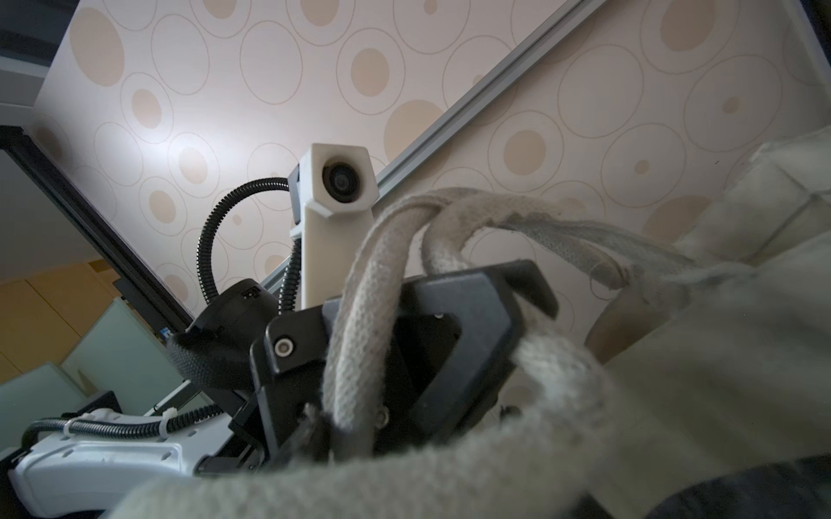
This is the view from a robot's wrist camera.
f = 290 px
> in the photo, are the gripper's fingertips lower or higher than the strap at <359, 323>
lower
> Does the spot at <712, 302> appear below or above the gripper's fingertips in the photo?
above
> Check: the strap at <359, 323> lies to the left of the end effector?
yes
